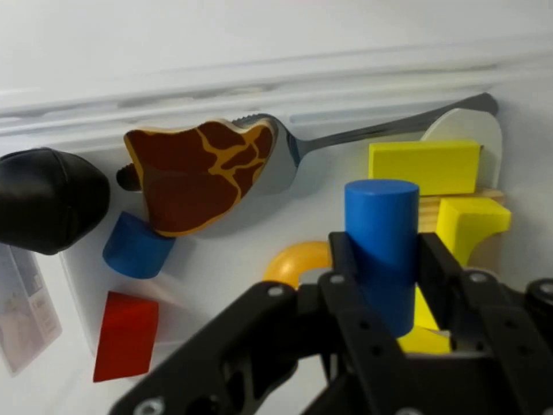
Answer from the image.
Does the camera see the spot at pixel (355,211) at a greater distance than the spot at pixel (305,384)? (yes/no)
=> No.
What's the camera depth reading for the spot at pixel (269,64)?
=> 0.245 meters.
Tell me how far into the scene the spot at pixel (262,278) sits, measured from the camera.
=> 0.287 meters.
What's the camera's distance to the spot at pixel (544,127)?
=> 0.248 meters.
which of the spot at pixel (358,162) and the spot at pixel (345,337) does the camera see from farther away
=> The spot at pixel (358,162).
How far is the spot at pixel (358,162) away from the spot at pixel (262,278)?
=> 0.101 meters.
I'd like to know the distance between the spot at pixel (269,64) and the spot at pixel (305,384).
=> 0.227 meters.
